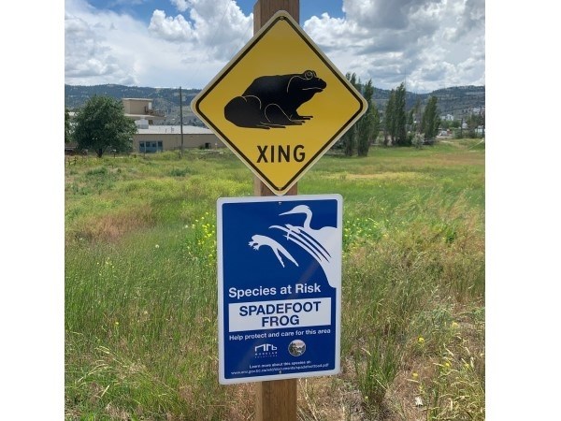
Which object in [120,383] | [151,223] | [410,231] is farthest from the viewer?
[151,223]

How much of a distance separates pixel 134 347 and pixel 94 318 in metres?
0.56

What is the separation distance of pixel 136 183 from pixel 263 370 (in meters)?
8.10

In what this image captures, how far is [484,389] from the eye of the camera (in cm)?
310

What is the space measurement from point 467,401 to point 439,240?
291 centimetres

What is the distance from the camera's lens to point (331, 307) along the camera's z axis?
7.34 feet

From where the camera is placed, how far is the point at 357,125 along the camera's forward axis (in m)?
11.9

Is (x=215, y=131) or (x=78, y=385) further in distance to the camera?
(x=78, y=385)

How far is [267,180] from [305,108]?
1.05ft

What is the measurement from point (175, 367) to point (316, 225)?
1546mm

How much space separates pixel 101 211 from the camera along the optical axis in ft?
25.7

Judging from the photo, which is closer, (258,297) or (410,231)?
(258,297)

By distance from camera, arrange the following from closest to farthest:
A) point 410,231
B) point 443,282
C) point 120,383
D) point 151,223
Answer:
point 120,383, point 443,282, point 410,231, point 151,223

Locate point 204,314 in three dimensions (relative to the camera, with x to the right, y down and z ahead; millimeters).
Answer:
(-550, 752, 3785)

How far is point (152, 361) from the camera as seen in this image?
3.26 m

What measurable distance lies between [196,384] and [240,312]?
1.08 m

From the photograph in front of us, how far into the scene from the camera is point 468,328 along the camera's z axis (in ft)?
13.3

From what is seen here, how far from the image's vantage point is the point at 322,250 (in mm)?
2184

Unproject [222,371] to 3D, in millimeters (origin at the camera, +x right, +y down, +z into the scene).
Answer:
(-240, 662, 2156)

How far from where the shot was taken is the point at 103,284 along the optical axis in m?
4.15

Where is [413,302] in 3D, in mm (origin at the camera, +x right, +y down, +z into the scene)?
(1028, 711, 4066)

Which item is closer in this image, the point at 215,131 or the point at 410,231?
the point at 215,131

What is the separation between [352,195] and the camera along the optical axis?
28.0 feet
